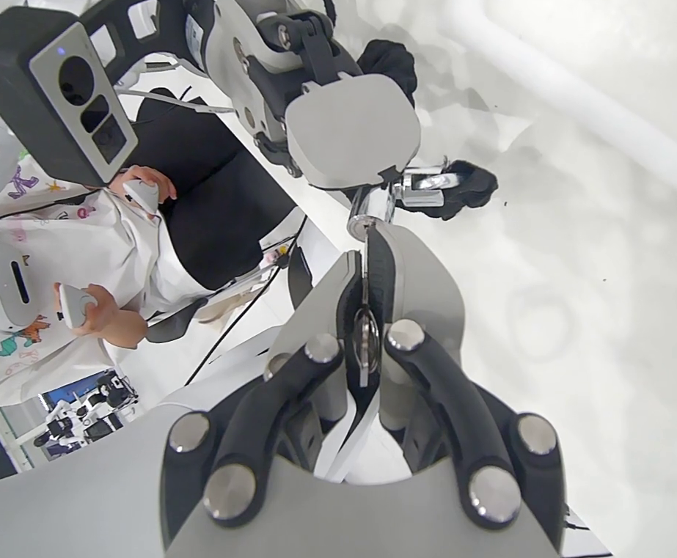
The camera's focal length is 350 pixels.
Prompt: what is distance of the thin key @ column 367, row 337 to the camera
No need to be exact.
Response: Roughly 113 millimeters.

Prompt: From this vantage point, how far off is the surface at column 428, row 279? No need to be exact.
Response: Roughly 98 millimeters.

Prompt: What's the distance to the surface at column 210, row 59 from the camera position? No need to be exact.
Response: Roughly 180 millimeters.

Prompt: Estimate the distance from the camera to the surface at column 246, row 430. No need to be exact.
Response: Roughly 70 millimeters.

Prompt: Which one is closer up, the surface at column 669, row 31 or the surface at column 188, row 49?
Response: The surface at column 669, row 31.

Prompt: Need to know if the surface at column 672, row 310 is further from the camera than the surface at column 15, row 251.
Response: No.

